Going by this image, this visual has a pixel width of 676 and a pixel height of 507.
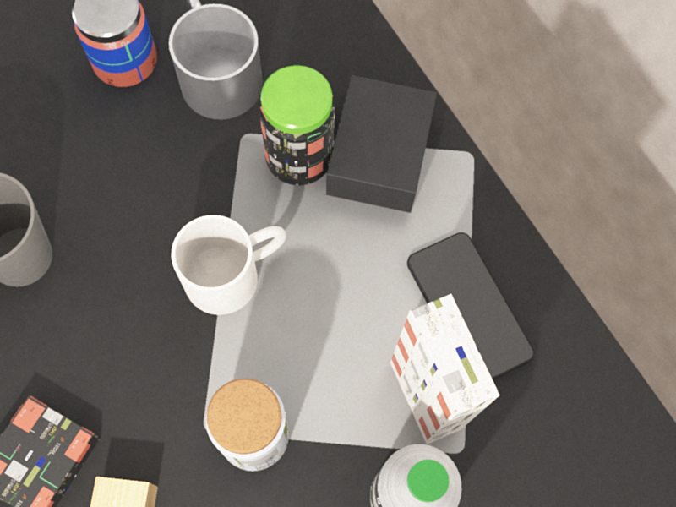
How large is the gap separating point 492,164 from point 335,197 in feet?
2.541

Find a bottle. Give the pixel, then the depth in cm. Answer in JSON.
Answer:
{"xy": [417, 479], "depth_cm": 64.0}

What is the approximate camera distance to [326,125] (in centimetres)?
80.9

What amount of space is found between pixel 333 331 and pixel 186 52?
33.5cm

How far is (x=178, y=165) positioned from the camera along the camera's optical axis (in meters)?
0.913

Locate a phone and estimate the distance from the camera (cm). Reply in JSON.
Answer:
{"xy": [473, 300], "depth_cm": 86.4}

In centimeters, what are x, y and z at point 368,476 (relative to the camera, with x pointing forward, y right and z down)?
(81.4, 2.9, 20.7)

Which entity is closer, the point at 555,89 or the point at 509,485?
the point at 509,485

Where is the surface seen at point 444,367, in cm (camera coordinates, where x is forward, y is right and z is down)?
(65.6, 8.0, 8.6)

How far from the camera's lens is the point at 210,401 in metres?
0.705

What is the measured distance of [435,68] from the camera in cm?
162.6

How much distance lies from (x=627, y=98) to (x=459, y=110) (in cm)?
52.4

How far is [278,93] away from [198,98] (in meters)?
0.133

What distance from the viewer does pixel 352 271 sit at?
0.879 m

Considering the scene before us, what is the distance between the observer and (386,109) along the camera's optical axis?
0.881m

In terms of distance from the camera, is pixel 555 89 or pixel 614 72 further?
pixel 555 89

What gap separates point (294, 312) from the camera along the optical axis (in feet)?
2.834

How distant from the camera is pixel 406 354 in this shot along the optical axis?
75.4 centimetres

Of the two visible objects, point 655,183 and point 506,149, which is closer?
point 655,183
